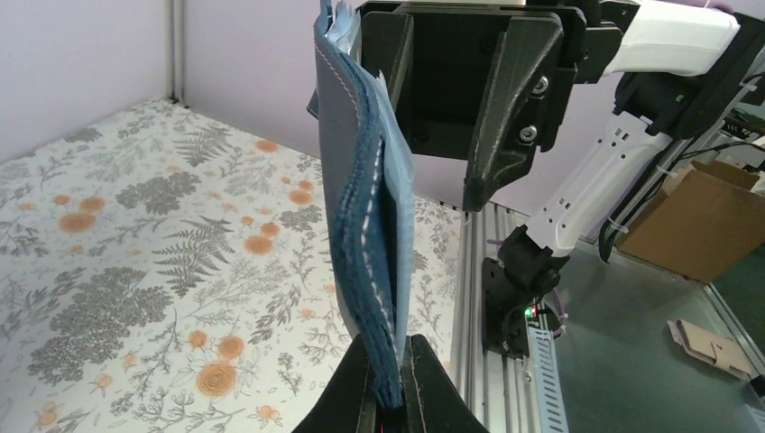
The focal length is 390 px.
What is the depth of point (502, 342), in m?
0.57
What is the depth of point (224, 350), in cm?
45.0
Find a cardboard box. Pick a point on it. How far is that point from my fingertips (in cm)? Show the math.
Where the fingertips would meet: at (391, 356), depth ≈ 9.5 cm
Cardboard box: at (696, 229), depth ≈ 81.2 cm
Forward = object depth − fingertip depth = 81.2 − 9.5 = 71.7 cm
Right of the fingertips ≈ 65.6 cm
Down from the fingertips ≈ -0.5 cm
Distance = √(forward² + right² + down²) = √(71.7² + 65.6² + (-0.5)²) = 97.2 cm
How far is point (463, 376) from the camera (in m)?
0.52
